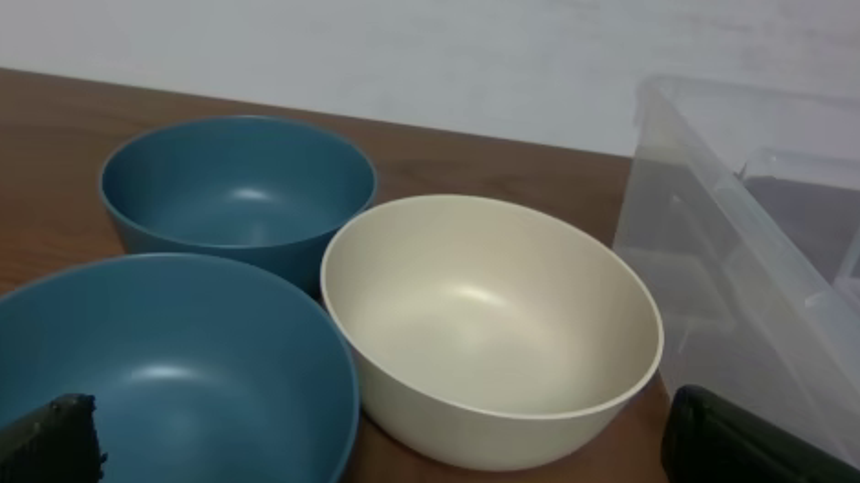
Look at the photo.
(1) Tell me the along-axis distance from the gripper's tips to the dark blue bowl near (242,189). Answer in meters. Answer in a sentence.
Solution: Measured along the approach axis, the fingertips are short of the dark blue bowl near (242,189) by 0.34 m.
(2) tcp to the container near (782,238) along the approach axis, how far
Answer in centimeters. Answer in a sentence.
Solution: The forward distance from the fingertips along the approach axis to the container near (782,238) is 13 cm.
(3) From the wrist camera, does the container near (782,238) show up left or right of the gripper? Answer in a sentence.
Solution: Relative to my fingers, the container near (782,238) is on my right.
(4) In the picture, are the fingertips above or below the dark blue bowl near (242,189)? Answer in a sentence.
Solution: In the picture, the fingertips are below the dark blue bowl near (242,189).
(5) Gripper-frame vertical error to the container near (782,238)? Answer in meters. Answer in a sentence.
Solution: In gripper coordinates, the vertical correction needed to align with the container near (782,238) is 0.04 m down.
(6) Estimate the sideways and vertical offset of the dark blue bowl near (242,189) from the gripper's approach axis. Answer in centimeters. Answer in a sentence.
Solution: The alignment correction needed for the dark blue bowl near (242,189) in the tool frame is 10 cm left and 11 cm down.
